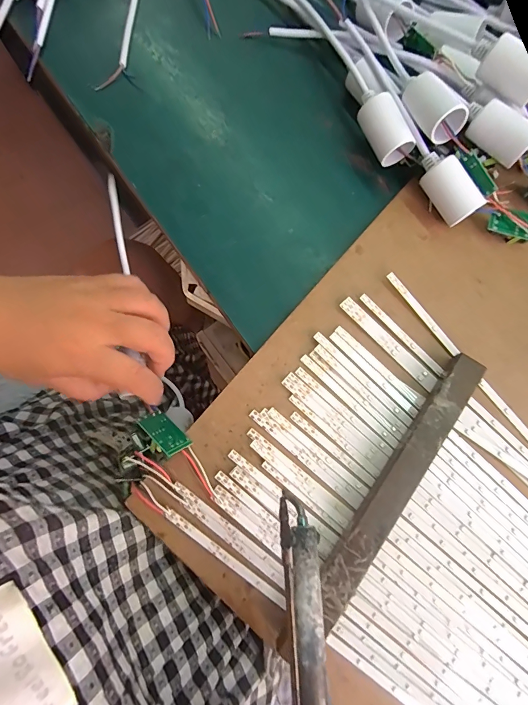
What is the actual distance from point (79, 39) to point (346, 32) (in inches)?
8.95

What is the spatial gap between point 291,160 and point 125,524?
0.970 feet

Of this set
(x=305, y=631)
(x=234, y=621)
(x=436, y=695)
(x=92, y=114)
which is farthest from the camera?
(x=92, y=114)

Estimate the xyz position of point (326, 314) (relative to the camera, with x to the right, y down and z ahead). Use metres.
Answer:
(0.045, -0.028, 0.270)

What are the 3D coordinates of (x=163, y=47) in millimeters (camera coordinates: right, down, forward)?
(-87, -264, 321)

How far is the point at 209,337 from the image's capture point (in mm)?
355

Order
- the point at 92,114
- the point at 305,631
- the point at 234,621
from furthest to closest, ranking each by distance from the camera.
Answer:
the point at 92,114 > the point at 234,621 > the point at 305,631

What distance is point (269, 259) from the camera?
0.925ft

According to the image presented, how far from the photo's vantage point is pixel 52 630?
0.162 meters

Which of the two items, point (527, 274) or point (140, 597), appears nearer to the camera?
point (140, 597)

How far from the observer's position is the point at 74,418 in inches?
13.39

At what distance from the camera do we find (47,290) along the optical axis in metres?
0.243

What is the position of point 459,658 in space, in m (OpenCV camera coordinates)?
(0.120, 0.188, 0.228)

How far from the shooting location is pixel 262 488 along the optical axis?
246mm

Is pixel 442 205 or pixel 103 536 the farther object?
pixel 442 205

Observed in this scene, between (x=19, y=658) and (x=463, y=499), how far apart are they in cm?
25.3

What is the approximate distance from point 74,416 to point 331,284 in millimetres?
259

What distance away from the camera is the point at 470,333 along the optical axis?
0.268 metres

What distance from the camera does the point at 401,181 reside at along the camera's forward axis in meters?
0.295

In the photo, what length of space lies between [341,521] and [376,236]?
8.15 inches

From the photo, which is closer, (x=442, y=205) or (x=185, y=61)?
(x=442, y=205)

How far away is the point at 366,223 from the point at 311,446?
174 millimetres

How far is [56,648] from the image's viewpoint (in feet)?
0.520
